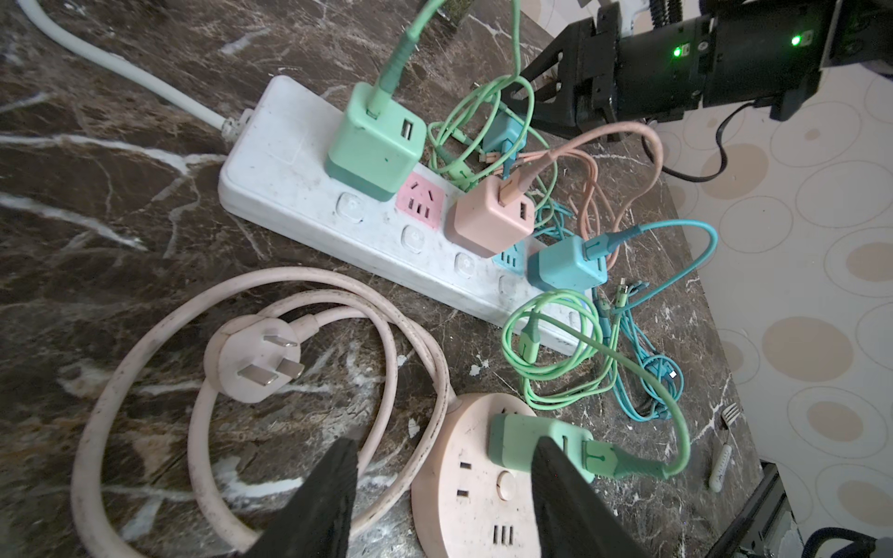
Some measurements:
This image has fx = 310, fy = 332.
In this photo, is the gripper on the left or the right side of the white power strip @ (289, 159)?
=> Right.
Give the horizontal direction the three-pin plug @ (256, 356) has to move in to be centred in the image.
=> Right.
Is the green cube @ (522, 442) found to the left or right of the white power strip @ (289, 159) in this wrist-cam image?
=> Right.
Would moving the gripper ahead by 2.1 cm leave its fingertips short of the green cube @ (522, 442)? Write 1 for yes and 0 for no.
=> 1
